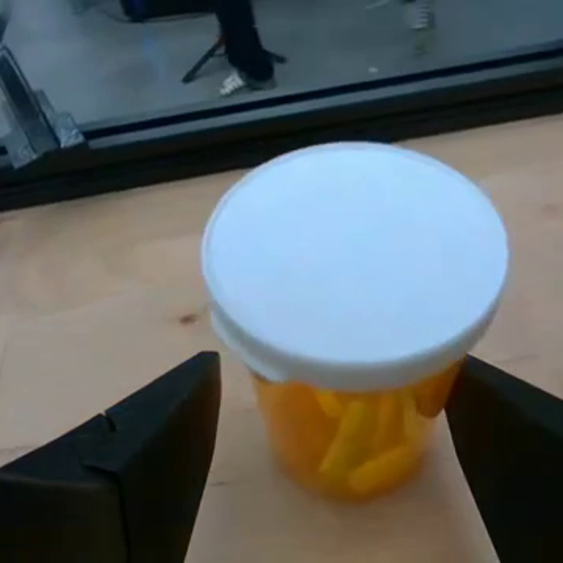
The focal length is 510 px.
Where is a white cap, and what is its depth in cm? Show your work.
Location: (357, 251)
Edge pixels: (202, 266), (505, 266)
Size in the image = 505 - 202 = 303 px
Actual size ≈ 4.9 cm
Depth = focal length · actual size / size in the image = 510 · 4.9 / 303 = 8.2 cm
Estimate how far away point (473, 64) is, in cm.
20.5
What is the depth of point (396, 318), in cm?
7.6
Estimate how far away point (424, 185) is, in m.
0.091
